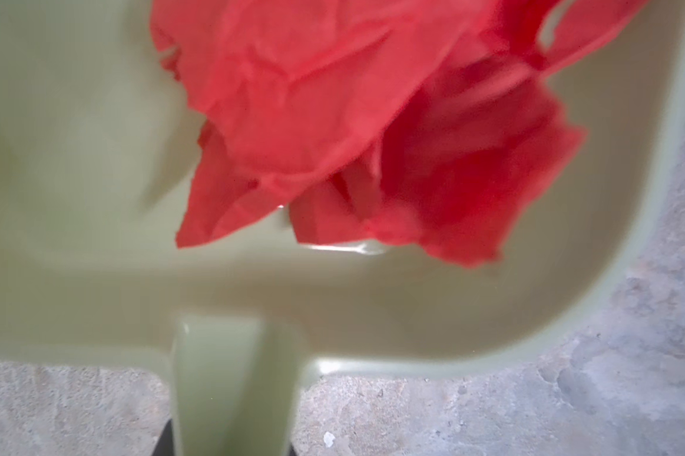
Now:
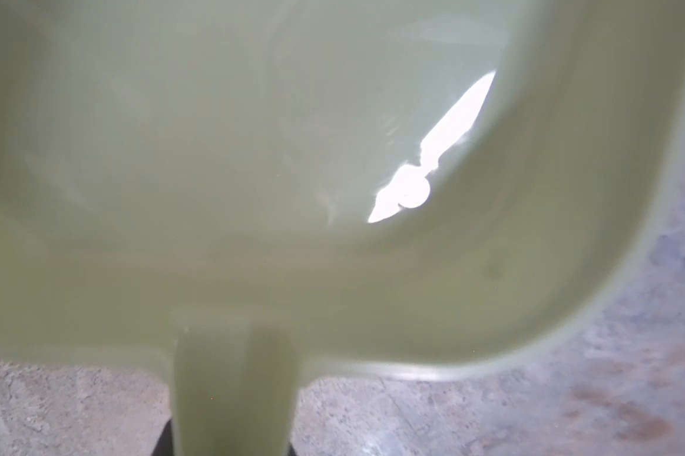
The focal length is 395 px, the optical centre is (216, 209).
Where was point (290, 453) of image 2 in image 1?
on the gripper
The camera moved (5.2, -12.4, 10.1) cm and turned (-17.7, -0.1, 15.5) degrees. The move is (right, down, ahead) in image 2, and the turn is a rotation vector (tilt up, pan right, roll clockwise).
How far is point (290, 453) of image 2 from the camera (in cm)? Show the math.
Match in image 1: it moves with the camera, so can't triangulate
Depth by eye ≈ 8.3 cm
